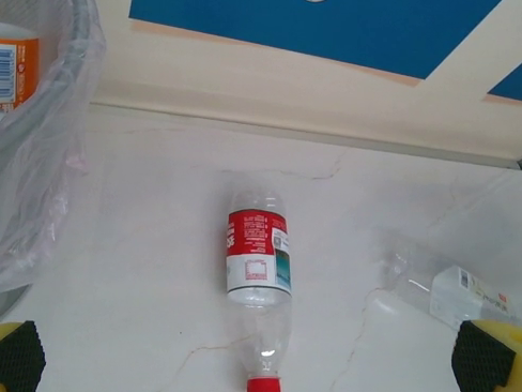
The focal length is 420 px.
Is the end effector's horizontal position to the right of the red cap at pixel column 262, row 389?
No
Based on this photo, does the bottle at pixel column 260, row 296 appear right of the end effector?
Yes
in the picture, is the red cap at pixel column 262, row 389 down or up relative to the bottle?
Down
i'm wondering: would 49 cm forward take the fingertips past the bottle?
Yes
